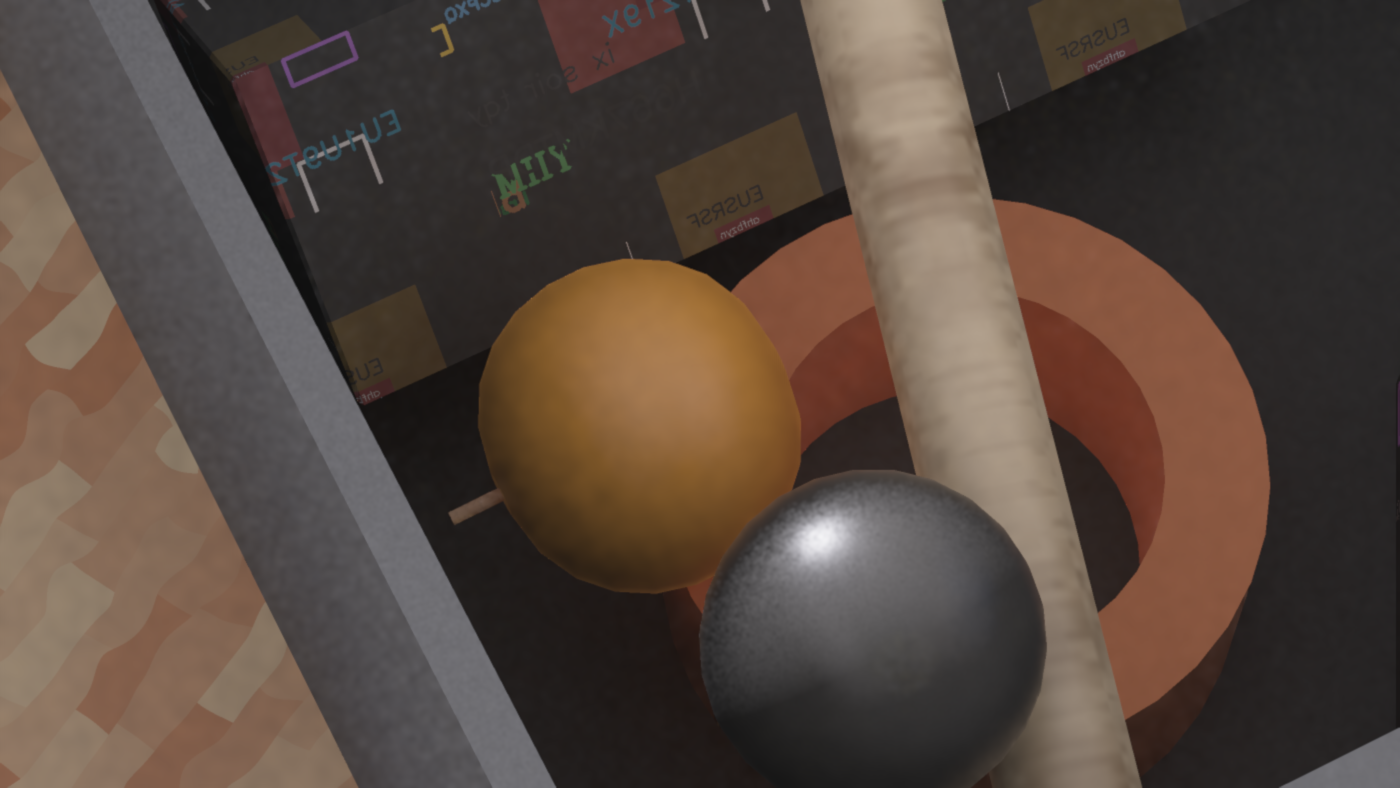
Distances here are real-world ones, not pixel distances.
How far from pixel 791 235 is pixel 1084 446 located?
7.6cm

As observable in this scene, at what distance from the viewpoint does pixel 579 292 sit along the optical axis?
744mm

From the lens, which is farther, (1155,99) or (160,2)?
(1155,99)

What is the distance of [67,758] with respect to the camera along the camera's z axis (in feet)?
2.685

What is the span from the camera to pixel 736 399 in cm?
73.5

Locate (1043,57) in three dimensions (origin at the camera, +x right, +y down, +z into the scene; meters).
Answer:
(0.068, -0.066, 0.821)

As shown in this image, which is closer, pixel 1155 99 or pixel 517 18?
pixel 517 18

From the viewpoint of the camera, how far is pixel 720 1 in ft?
2.600

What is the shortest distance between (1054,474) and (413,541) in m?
0.152

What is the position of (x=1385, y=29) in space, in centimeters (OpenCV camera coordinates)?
(14.5, -7.7, 88.2)

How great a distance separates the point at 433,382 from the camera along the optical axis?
2.783 ft

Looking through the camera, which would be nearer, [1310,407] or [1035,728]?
[1035,728]

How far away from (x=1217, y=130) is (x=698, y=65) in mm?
133

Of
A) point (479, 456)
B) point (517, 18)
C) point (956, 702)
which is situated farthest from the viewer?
point (479, 456)

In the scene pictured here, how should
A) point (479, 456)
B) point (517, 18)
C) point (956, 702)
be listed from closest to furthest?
point (956, 702)
point (517, 18)
point (479, 456)

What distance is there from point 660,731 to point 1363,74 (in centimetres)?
20.8

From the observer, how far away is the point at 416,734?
656 mm

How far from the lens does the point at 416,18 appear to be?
2.534 ft

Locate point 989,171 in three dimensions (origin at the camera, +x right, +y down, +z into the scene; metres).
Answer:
(0.060, -0.046, 0.868)

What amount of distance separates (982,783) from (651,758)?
7.3 cm

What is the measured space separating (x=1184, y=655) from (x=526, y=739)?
0.714ft

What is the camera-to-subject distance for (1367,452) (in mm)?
842

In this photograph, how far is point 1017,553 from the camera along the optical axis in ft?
2.214
